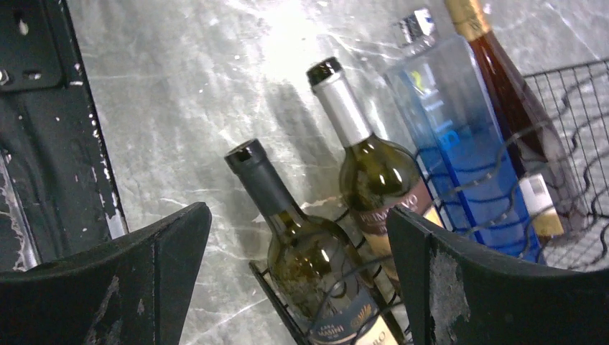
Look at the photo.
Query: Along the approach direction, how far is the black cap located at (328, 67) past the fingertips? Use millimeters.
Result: Approx. 133 mm.
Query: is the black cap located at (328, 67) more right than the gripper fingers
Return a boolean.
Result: True
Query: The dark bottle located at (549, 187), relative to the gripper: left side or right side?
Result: My answer: right.
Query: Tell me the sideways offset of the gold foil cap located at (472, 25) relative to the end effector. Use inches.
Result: 6.6 in to the right, approximately.
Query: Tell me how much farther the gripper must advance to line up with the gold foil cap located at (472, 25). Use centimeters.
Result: Still 23.0 cm.
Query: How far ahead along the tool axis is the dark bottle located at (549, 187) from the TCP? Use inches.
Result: Something like 4.7 in.
